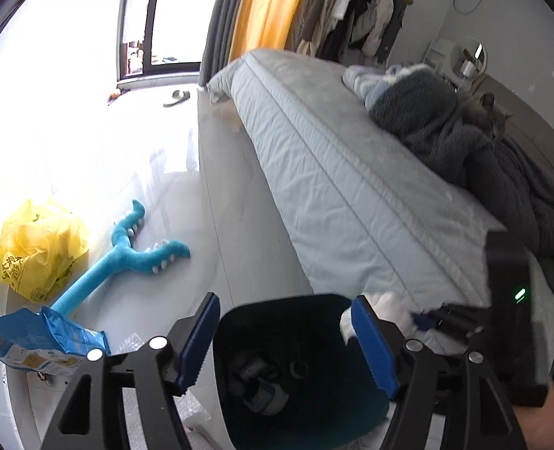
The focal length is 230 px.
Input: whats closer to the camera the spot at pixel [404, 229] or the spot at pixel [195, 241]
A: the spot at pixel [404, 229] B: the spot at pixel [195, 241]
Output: A
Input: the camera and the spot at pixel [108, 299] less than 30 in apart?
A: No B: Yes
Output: B
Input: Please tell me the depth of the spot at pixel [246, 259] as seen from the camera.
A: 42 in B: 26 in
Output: B
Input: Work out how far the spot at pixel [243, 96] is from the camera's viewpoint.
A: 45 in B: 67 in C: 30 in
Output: C
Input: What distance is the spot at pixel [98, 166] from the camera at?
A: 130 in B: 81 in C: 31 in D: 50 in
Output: C
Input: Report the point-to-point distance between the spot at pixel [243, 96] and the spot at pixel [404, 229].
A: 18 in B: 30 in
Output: B
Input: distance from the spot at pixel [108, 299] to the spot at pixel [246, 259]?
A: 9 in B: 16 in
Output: B
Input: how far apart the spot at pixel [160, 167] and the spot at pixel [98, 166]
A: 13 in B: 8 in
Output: A
